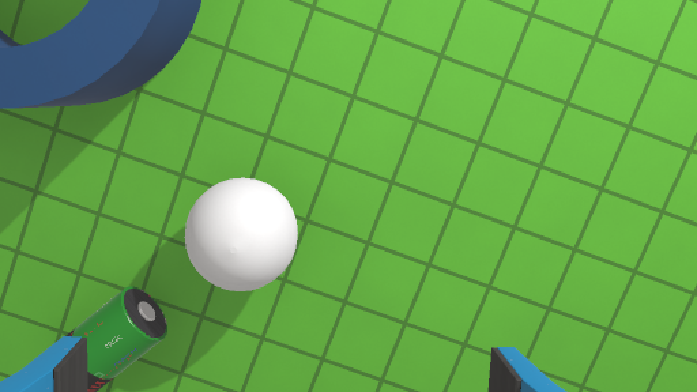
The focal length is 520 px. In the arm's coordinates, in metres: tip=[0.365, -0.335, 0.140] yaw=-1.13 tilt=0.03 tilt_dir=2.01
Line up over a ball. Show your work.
Ball: at (241, 234)
Going straight down, the gripper lands at: (300, 262)
Error right in the image ≈ -0.020 m
Error up in the image ≈ 0.023 m
Image right, in the arm's axes = (cos(yaw), sin(yaw)) = (cos(-1.13), sin(-1.13)) = (0.427, -0.904)
Image up, in the arm's axes = (-sin(yaw), cos(yaw)) = (0.904, 0.427)
Move = error right · image right + error up · image up = -0.020 · (0.427, -0.904) + 0.023 · (0.904, 0.427) = (0.012, 0.028) m
Goal = tip + move = (0.365, -0.335) + (0.012, 0.028) = (0.377, -0.307) m
Length of the move = √(0.012² + 0.028²) = 0.030 m
Lined up before the move (within 0.02 m)? 0.030 ≥ 0.02, so no
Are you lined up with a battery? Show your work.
Battery: at (120, 334)
Going straight down, the gripper lands at: (300, 262)
Error right in the image ≈ -0.068 m
Error up in the image ≈ -0.022 m
Image right, in the arm's axes = (cos(yaw), sin(yaw)) = (cos(-1.13), sin(-1.13)) = (0.427, -0.904)
Image up, in the arm's axes = (-sin(yaw), cos(yaw)) = (0.904, 0.427)
Move = error right · image right + error up · image up = -0.068 · (0.427, -0.904) + (-0.022) · (0.904, 0.427) = (-0.049, 0.052) m
Goal = tip + move = (0.365, -0.335) + (-0.049, 0.052) = (0.316, -0.283) m
Length of the move = √((-0.049)² + 0.052²) = 0.071 m
Lined up (within 0.02 m)? 0.071 ≥ 0.02, so no
